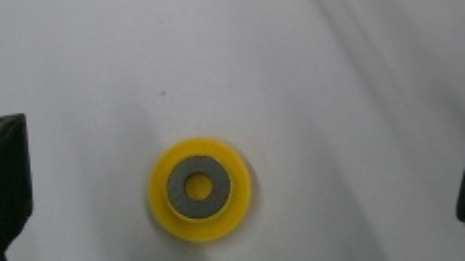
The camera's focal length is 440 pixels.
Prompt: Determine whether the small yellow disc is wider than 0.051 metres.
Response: nope

